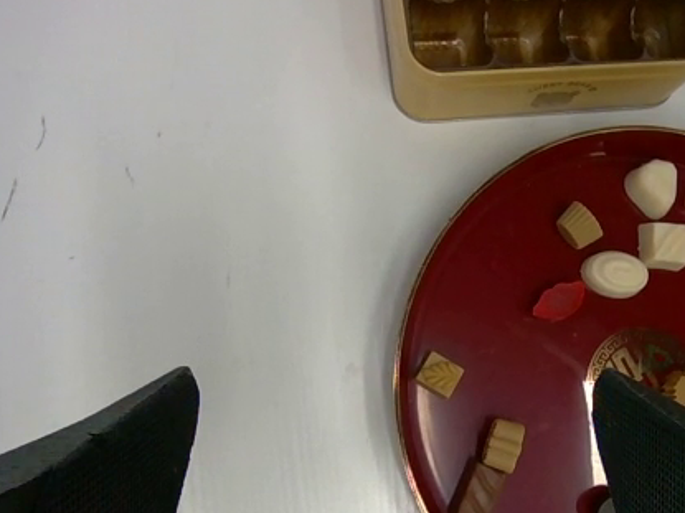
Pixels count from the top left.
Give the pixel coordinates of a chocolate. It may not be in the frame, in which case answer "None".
(613,274)
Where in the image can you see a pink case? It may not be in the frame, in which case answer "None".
None
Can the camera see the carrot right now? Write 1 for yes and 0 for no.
0
